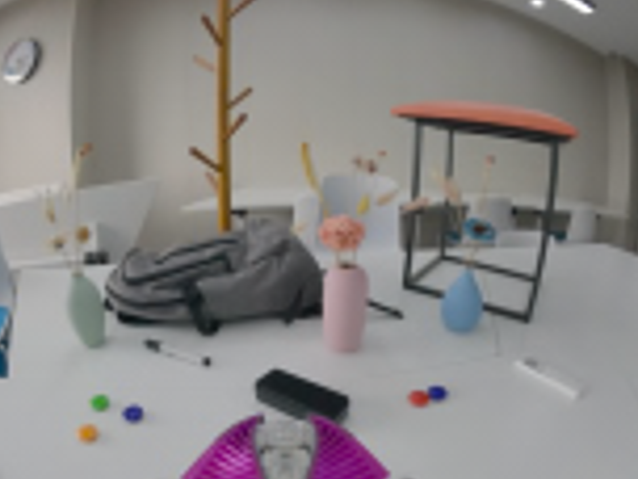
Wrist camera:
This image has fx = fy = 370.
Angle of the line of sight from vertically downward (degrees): 76 deg
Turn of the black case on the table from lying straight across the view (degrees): 32 deg
